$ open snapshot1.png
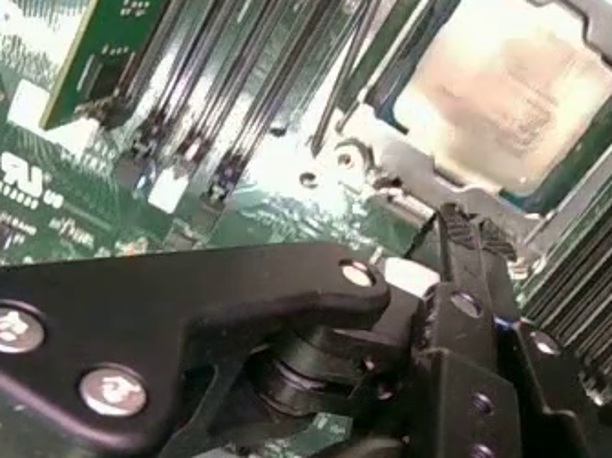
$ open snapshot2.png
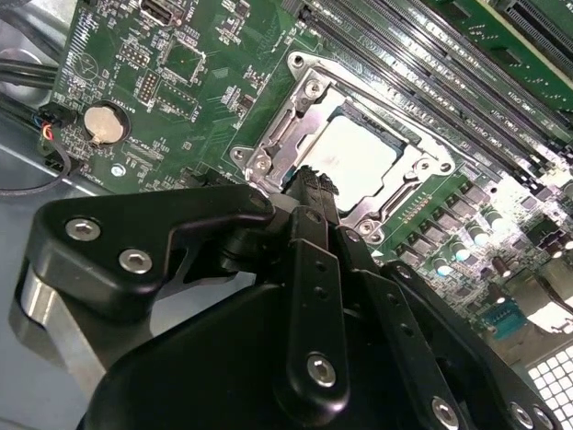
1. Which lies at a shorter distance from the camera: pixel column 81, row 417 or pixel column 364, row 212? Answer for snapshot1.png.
Pixel column 81, row 417
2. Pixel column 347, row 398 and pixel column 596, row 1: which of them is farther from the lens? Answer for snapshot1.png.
Pixel column 596, row 1
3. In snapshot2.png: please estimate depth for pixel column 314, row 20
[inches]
6.1 in
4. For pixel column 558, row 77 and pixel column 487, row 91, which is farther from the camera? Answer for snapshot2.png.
Pixel column 487, row 91
